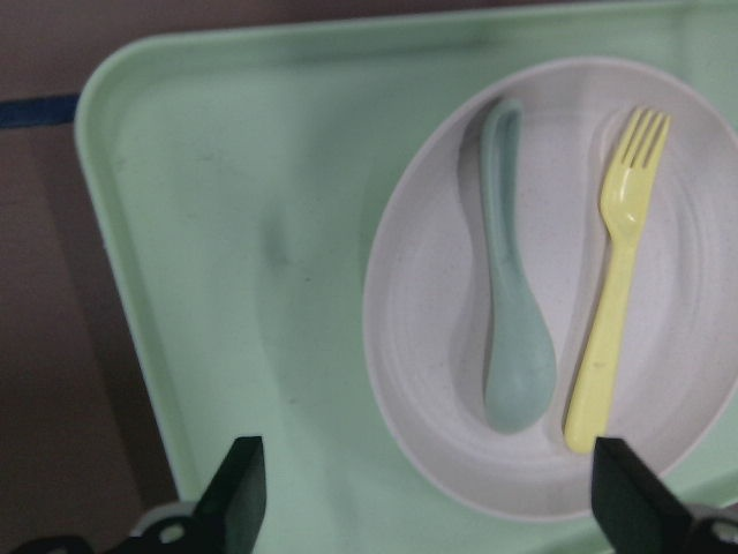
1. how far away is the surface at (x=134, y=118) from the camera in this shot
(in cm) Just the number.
21.1
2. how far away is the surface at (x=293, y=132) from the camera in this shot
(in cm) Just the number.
22.9
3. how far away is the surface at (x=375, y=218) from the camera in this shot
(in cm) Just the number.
24.1
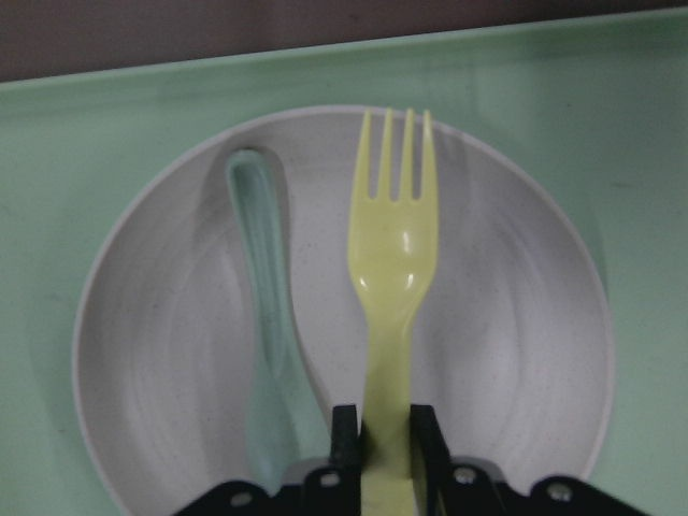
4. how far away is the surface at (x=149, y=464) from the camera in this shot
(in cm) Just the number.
20.1
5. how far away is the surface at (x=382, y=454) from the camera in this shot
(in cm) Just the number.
14.8
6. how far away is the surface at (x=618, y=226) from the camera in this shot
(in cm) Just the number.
20.2
